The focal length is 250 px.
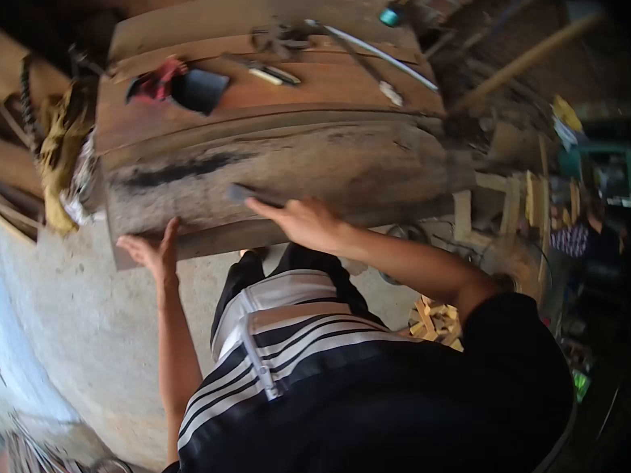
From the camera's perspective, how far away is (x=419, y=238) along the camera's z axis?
4.771 ft

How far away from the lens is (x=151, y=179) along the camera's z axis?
0.393m

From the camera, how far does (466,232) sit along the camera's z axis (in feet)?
4.660

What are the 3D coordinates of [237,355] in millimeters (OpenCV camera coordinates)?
(-70, 109, 200)

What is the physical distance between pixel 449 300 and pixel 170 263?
1.438 feet

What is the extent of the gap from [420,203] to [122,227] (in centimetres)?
67.4

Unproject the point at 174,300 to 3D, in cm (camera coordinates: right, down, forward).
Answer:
(-23.2, 10.7, 35.6)

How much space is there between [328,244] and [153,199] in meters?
0.339

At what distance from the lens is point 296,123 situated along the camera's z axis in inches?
18.45

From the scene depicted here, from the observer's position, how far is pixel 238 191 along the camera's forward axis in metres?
0.442

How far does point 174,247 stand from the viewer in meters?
0.391

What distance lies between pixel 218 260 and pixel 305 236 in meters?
0.946

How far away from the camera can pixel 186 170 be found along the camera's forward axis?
0.411 meters

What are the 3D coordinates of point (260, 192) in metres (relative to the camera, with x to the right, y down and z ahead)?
(-0.102, -0.082, 0.449)

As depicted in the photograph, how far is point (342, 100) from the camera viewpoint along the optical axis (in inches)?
19.27

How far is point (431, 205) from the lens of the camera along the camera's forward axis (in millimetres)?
594

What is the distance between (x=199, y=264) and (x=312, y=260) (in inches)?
34.20
